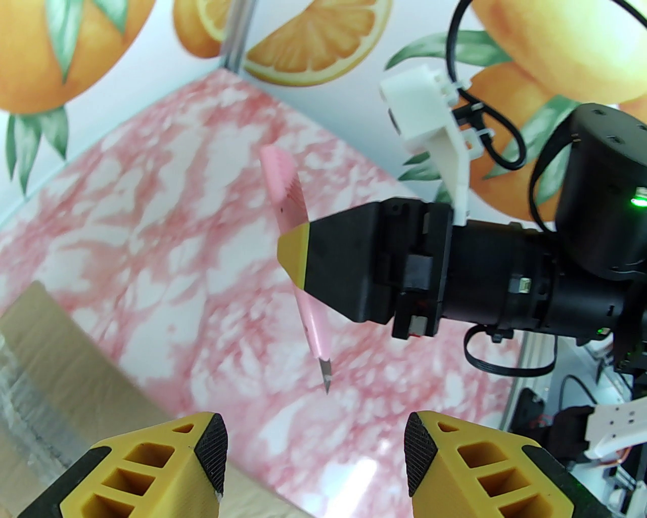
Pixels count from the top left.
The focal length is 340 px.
What's the depth to the point at 437,322?
That's 14.6 centimeters.
Of the point at 61,431 and the point at 74,31, which sits deeper in the scene?
Looks like the point at 74,31.
From where this photo was taken, how far away is the point at 458,119?
Roughly 16.2 centimeters.
The point at 79,187 to the point at 194,329, how far?
Estimated: 24.2 centimeters.
Of the point at 79,187 and the point at 64,56, which sits deeper in the scene?
My answer is the point at 79,187.
Judging from the image, how far is the point at 458,119 from the point at 64,56?
About 40.9 centimeters apart.
Find the distance between the point at 194,329 and the camera.
Its depth is about 32.9 centimeters.
Let me check the distance from the point at 61,431 to the point at 74,31.
Best guess: 39.1 centimeters.
